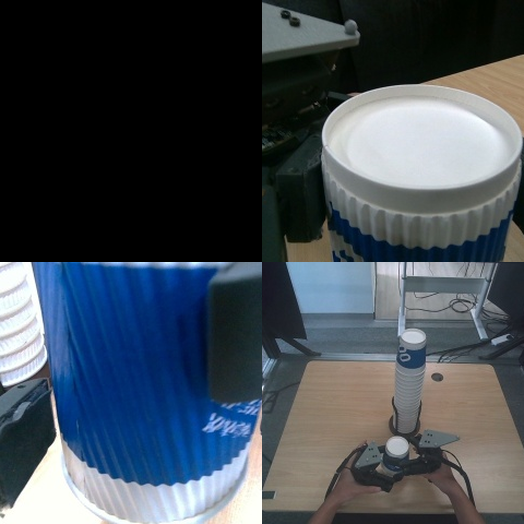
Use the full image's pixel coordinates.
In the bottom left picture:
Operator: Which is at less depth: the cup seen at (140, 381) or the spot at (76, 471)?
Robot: The cup seen at (140, 381)
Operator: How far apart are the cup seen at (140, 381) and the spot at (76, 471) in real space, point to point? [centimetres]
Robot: 4.3cm
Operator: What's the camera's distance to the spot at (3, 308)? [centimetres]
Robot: 16.3cm
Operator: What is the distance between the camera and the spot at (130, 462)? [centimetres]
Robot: 6.5cm
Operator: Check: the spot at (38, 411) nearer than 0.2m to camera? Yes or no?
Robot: Yes
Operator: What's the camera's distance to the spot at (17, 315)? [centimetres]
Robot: 17.5cm
